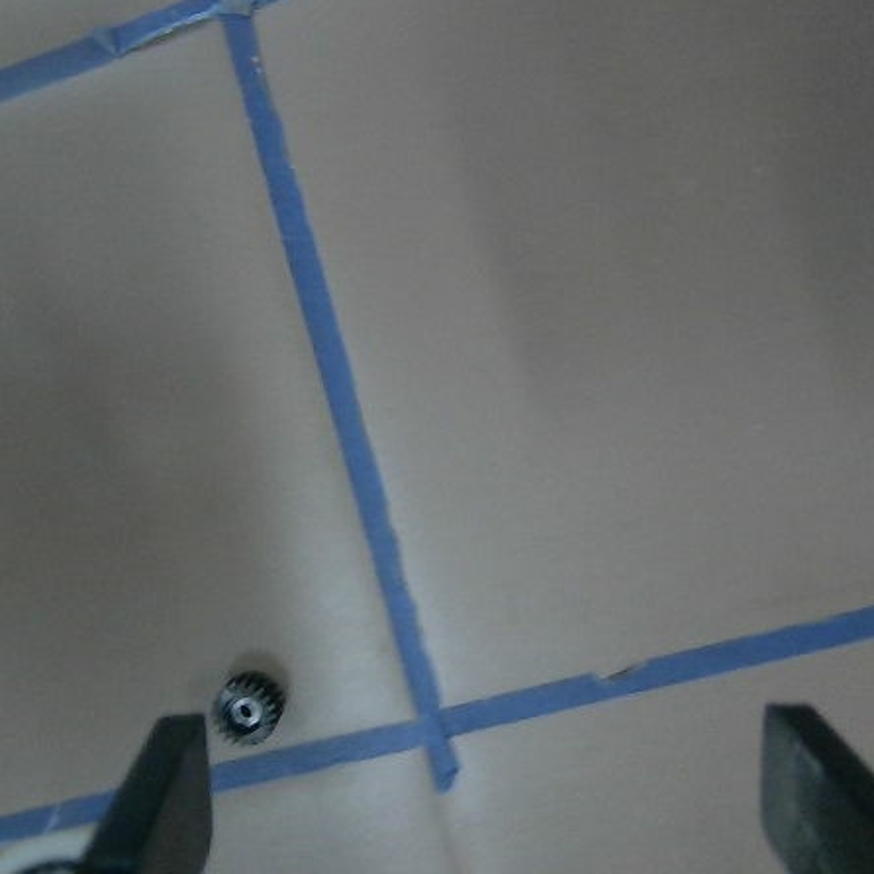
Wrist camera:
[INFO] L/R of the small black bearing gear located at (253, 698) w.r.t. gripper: left
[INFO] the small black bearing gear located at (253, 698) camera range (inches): 12
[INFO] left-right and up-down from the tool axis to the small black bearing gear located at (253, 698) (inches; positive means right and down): -3, 2
